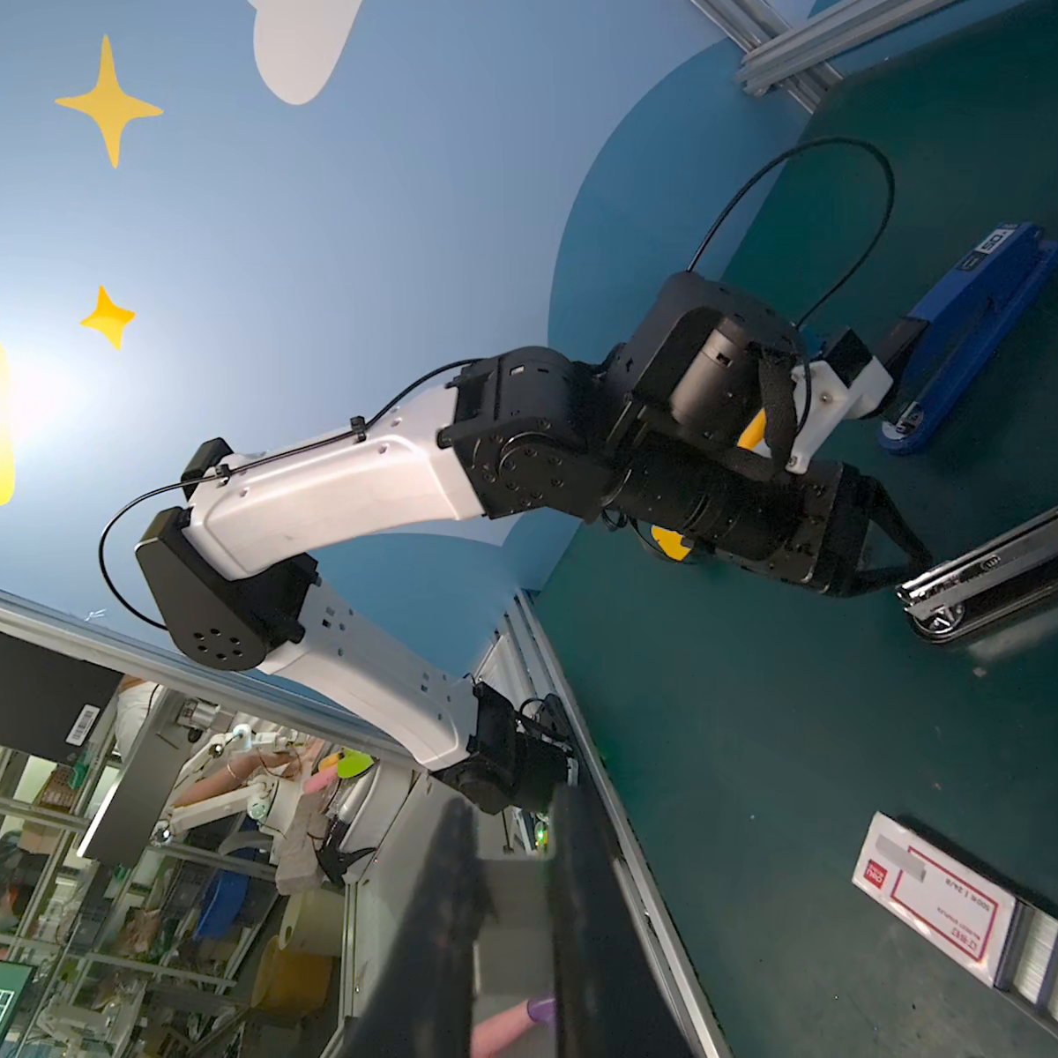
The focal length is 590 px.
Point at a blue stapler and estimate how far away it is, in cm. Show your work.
Pixel: (965, 338)
Opposite edges: (917, 304), (990, 358)
Span in pixels = sqrt((990 - 917)**2 + (358 - 304)**2) = 91 px
True span ~ 5.9 cm
Depth = focal length * true span / span in pixels = 590 * 5.9 / 91 = 38.3 cm
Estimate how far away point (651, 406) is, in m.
0.290
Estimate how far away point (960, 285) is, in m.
0.383
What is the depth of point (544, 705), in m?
0.682
